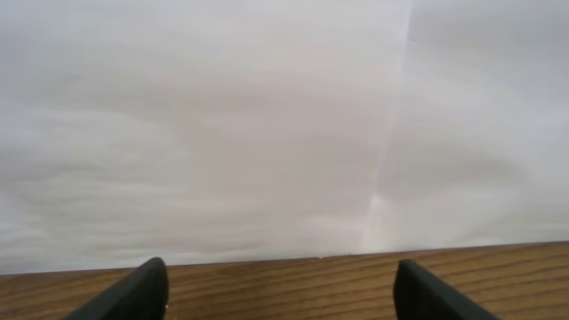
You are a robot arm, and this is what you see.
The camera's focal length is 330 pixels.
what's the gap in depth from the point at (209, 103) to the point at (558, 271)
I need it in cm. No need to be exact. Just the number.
5
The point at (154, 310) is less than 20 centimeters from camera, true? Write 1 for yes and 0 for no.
1
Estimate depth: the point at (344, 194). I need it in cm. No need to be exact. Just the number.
25
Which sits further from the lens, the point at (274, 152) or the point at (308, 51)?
point at (274, 152)
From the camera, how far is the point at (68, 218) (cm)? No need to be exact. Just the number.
24
